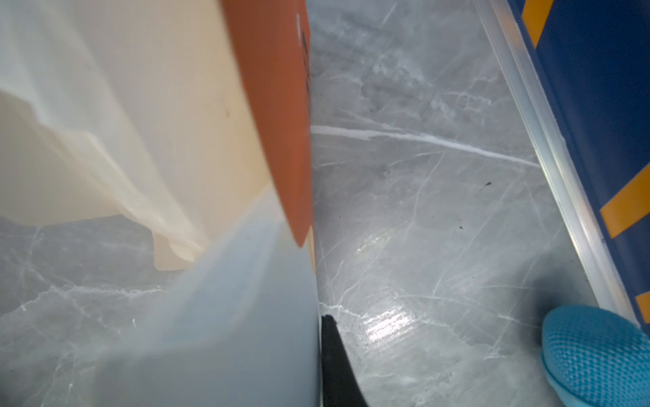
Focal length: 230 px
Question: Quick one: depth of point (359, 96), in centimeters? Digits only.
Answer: 14.0

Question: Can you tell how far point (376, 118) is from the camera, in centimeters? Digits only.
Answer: 14.1

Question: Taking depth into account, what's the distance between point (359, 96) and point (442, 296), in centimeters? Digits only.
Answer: 13.3

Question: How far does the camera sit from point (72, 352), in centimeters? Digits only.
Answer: 14.9

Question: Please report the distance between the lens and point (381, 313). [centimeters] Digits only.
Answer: 15.2

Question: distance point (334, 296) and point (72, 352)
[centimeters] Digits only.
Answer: 17.5

